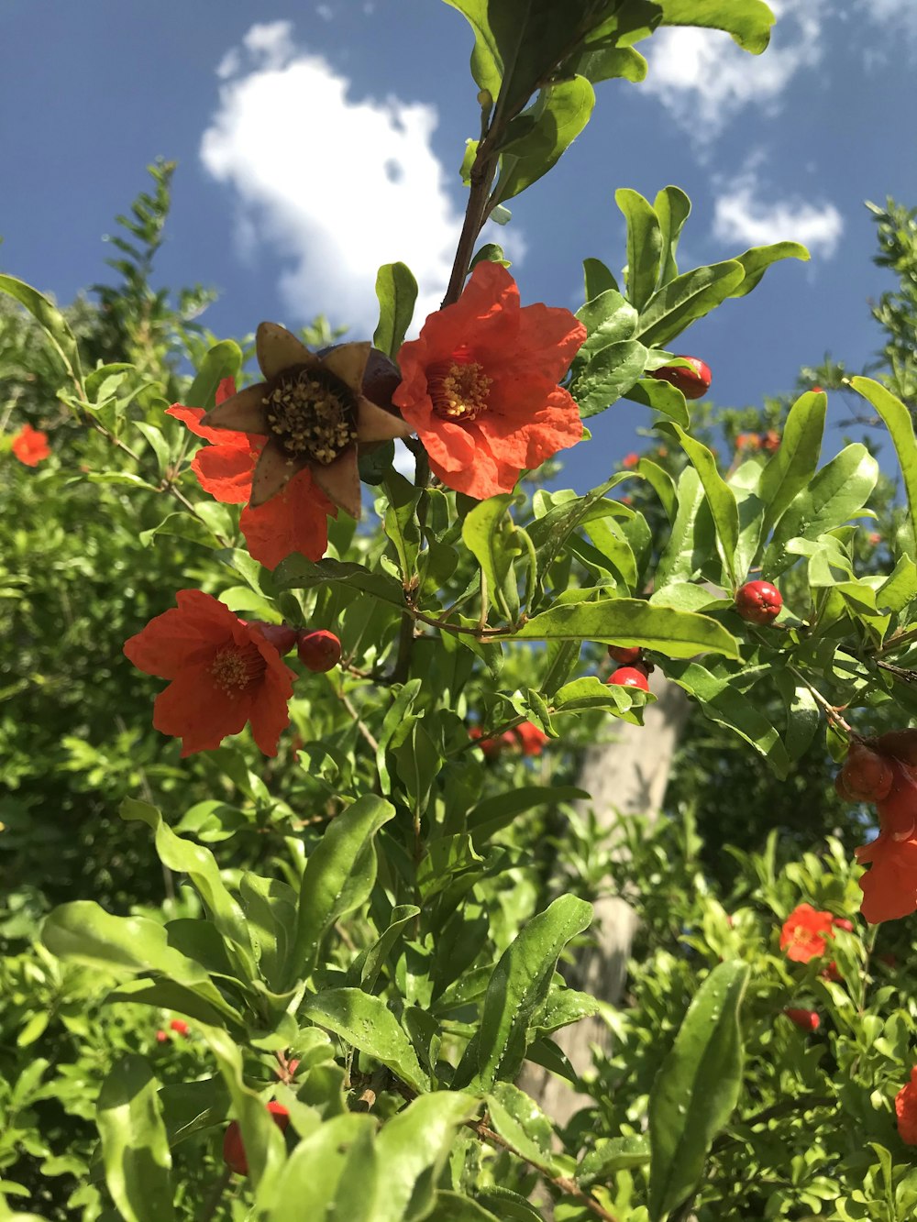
Between the red flower petal located at [289, 523] and the flower center located at [311, 413], the distance is 2.9cm.
From the camera's viewpoint, the closer of the green leaf located at [633, 628] and the red blossom in background located at [490, 385] is the green leaf.
Seen from the camera, the small red fruit located at [235, 1139] lies at a depth of 20.8cm.
In this photo, of the spot at pixel [764, 673] and the flower center located at [311, 413], the more distant one is the spot at pixel [764, 673].
From the camera's viewpoint, the farther of the red flower petal located at [289, 523] and the spot at pixel [707, 1041] is the red flower petal located at [289, 523].
The spot at pixel [334, 762] sits 33.1cm from the camera.
The distance between the lens and the spot at pixel [645, 294] is 29.8cm.
